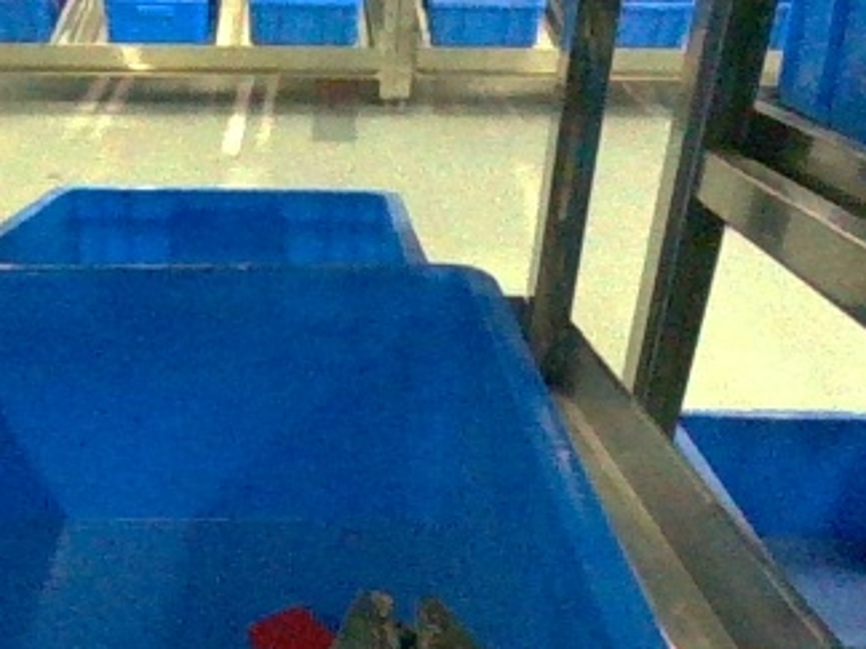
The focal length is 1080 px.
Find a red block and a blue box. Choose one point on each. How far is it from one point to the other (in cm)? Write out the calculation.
Red block: at (292, 642), depth ≈ 52.5 cm
Blue box: at (84, 223), depth ≈ 101.1 cm
Difference in the image plane ≈ 35.1 cm
Depth difference = 101.1 - 52.5 = 48.6 cm
Total distance = √(difference in the image plane² + depth difference²) = √(35.1² + 48.6²) = 59.9 cm
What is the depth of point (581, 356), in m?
0.975
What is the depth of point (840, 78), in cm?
87.2
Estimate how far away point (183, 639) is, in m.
0.564
